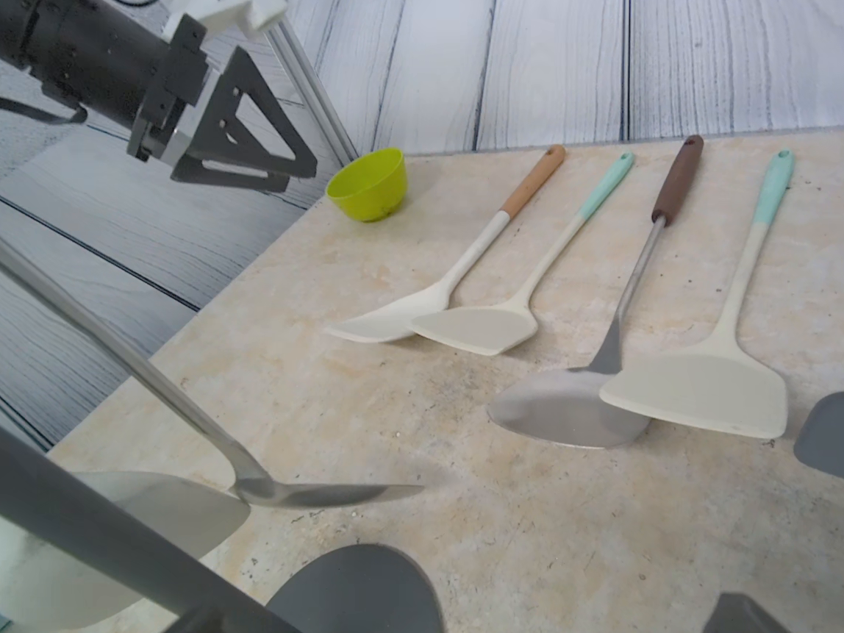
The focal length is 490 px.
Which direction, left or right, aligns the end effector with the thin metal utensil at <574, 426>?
Right.
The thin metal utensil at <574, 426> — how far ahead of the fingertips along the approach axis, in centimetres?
17.4 centimetres.
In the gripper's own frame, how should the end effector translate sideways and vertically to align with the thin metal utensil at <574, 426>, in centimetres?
5.7 centimetres to the right, 9.3 centimetres down.
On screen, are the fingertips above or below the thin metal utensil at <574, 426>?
Below.
